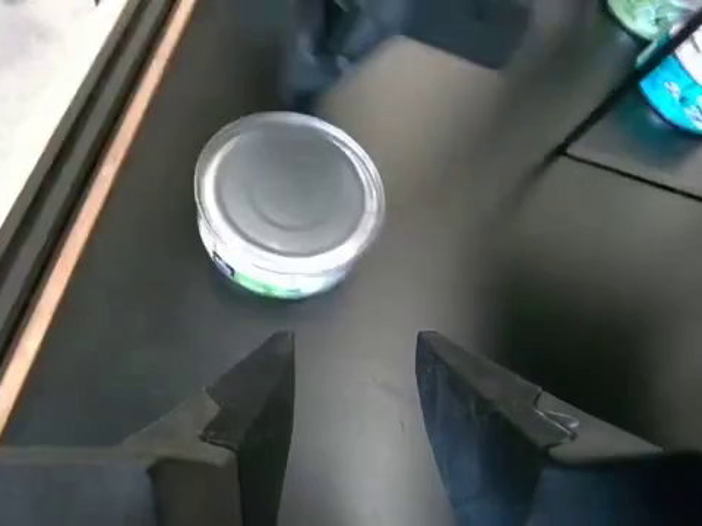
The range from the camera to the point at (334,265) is 19.6 cm.
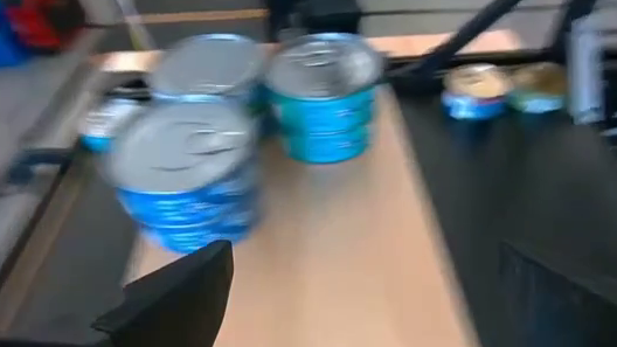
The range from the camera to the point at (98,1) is 273.3 cm.
